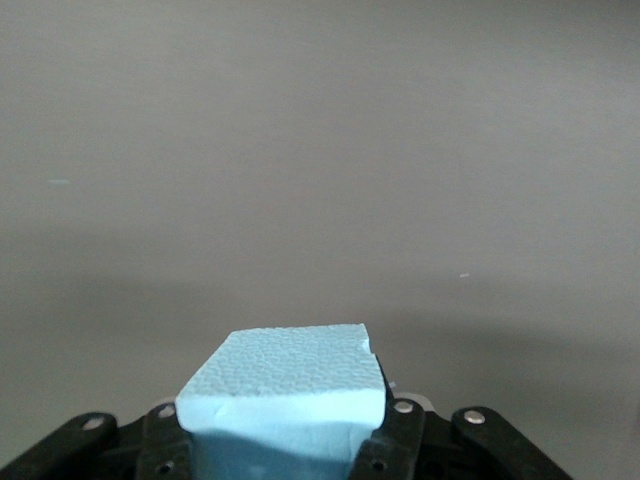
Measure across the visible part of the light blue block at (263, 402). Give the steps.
True size: about 5.7 cm
Endpoints: (176, 402), (384, 402)
Apparent size = 384 - 176 = 208 px
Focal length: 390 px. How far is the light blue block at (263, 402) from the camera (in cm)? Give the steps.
Distance from the camera = focal length * true size / apparent size = 390 * 5.7 / 208 = 10.7 cm
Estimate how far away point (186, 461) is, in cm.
8.6
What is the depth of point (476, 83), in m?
0.369
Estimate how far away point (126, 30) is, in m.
0.362
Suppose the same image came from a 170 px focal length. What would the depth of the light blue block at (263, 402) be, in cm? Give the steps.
Distance from the camera = focal length * true size / apparent size = 170 * 5.7 / 208 = 4.7 cm
